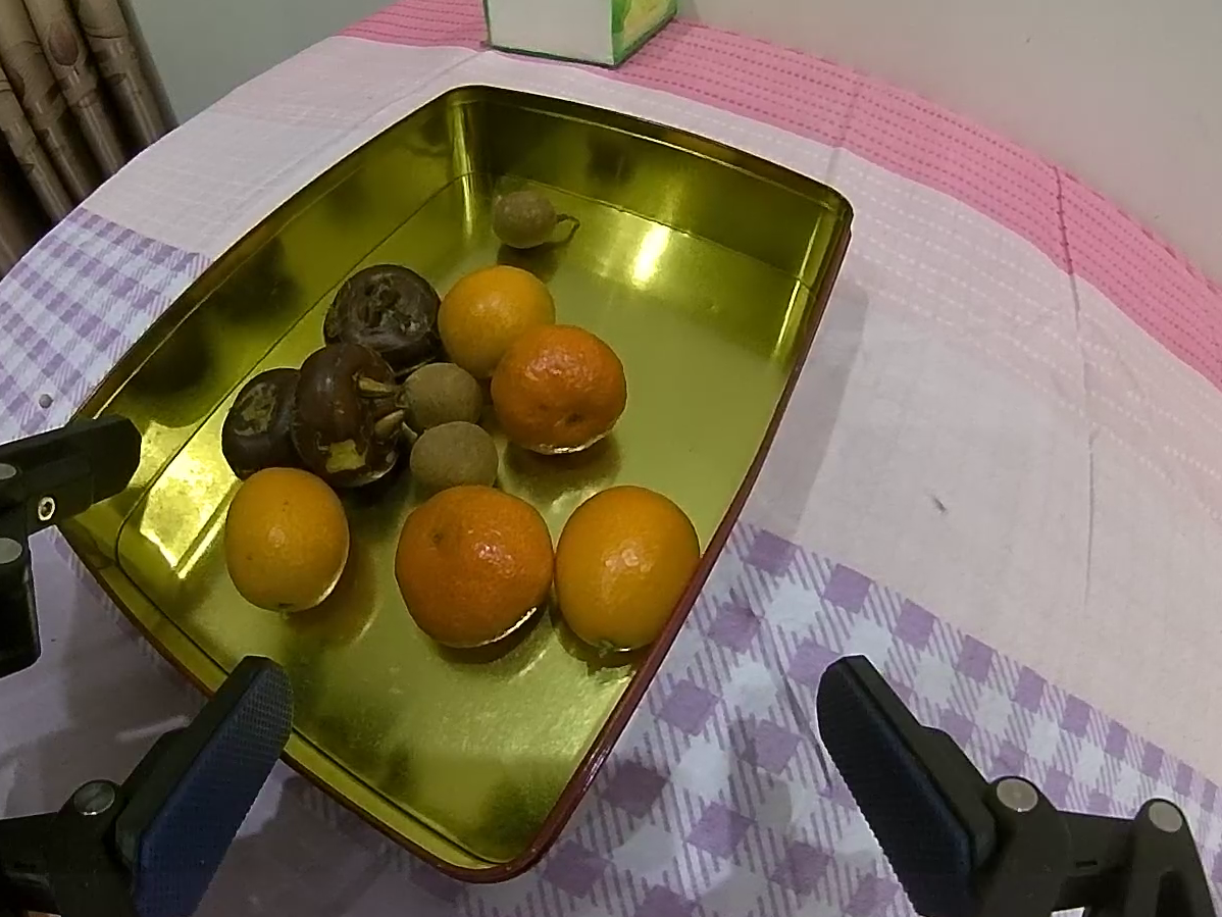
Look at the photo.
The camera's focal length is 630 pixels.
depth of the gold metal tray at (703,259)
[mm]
I'd estimate 235 millimeters.
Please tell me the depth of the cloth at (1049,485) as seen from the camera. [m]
0.183 meters.
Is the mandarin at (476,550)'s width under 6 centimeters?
Yes.
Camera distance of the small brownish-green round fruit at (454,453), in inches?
Looks like 6.8 inches.
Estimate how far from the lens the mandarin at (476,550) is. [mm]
Around 142 millimeters.
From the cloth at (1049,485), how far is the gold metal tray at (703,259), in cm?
It comes to 16.4 centimeters.
